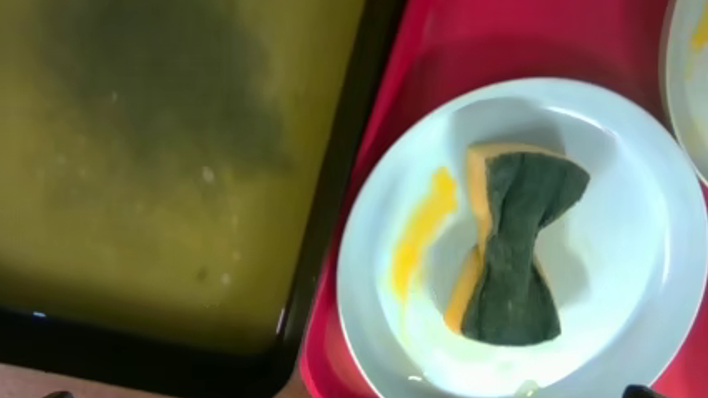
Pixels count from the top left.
Distance of the point at x=205, y=172 relative to the point at x=245, y=227?
A: 17 cm B: 3 cm C: 10 cm D: 6 cm
Answer: B
Estimate the camera's range to the point at x=300, y=307.
A: 26 cm B: 13 cm
Answer: A
Compute the depth of the point at x=17, y=213 in camera coordinates.
A: 25 cm B: 112 cm C: 53 cm
Answer: A
What is the depth value of the point at x=205, y=172?
A: 26 cm B: 12 cm
Answer: A
